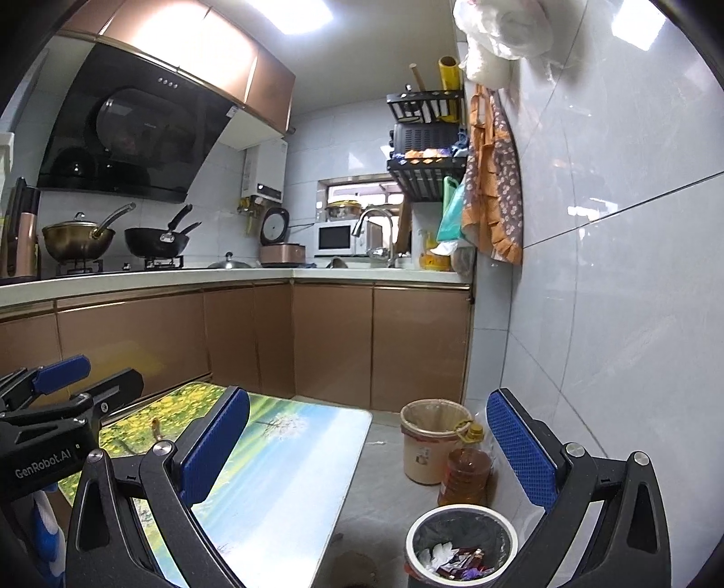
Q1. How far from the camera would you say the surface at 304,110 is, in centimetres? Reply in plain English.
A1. From where the picture was taken, the surface at 304,110 is about 187.5 cm away.

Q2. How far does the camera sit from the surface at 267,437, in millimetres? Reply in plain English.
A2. Measured from the camera, the surface at 267,437 is 522 mm away.

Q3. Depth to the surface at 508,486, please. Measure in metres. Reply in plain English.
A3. From the lens, the surface at 508,486 is about 0.589 m away.

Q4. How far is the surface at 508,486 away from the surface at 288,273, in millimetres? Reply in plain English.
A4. The 3D distance between the surface at 508,486 and the surface at 288,273 comes to 1317 mm.

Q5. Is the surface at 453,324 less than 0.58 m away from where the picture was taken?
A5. Nope

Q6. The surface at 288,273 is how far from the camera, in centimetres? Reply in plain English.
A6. Seen from the camera, the surface at 288,273 lies at a depth of 138.6 cm.

